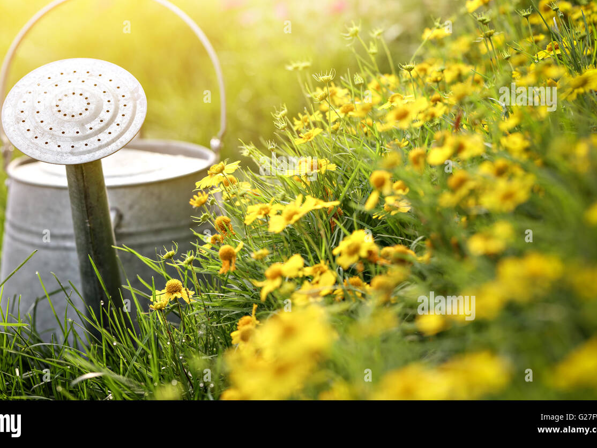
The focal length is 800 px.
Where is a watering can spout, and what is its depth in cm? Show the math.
Position in the image: (94, 235)
Edge pixels: (83, 164), (105, 316)
Apparent size = sqrt((105 - 83)^2 + (316 - 164)^2) = 154 px
Real size ≈ 13.8 cm
Depth = focal length * real size / apparent size = 800 * 13.8 / 154 = 71.7 cm
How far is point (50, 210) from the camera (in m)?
0.81
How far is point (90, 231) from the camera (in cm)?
71.4
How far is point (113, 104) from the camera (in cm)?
67.8
